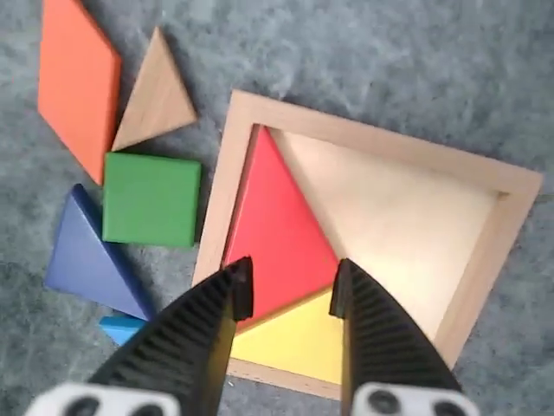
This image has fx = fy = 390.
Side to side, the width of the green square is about 3.7 cm.
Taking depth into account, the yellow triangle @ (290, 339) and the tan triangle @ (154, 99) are 11.5 cm apart.
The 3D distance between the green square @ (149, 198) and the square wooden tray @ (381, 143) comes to 9.3 cm.
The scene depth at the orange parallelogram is 14.6 cm.
